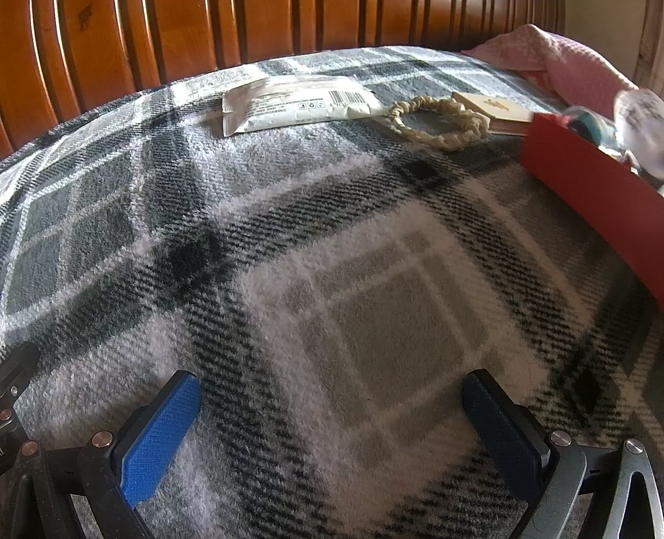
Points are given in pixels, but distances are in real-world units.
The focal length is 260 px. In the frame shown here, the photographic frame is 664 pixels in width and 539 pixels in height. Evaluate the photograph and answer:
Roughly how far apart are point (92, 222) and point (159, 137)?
3.54 inches

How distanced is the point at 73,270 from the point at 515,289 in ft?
0.721

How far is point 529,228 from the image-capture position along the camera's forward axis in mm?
132

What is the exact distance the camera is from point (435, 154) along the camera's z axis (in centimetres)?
16.6

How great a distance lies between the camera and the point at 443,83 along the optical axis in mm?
248

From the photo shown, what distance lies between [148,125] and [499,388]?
0.952 ft

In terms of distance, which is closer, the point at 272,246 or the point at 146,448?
the point at 146,448

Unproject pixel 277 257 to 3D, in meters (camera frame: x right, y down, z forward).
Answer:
(-0.021, -0.007, 0.121)

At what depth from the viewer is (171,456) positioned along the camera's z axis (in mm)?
71

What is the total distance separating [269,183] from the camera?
0.485 ft

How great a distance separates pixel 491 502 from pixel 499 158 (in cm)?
19.9

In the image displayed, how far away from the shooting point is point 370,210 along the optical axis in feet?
0.446

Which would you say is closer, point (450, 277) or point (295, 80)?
point (450, 277)

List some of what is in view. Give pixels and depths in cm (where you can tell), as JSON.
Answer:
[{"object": "barcode", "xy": [346, 97], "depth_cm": 19.3}, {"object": "cream-coloured ruffled fabric hair band", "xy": [440, 120]}, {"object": "red rectangular container", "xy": [589, 187]}, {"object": "small flat beige cardboard box", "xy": [494, 110], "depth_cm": 18.9}, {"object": "brown wooden slatted headboard", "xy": [166, 42]}, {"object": "pink knitted cloth", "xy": [573, 66]}]

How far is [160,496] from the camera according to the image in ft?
0.220

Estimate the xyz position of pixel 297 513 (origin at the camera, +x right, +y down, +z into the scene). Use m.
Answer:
(-0.009, 0.073, 0.068)

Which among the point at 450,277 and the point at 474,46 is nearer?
the point at 450,277

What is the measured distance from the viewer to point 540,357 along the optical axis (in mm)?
93
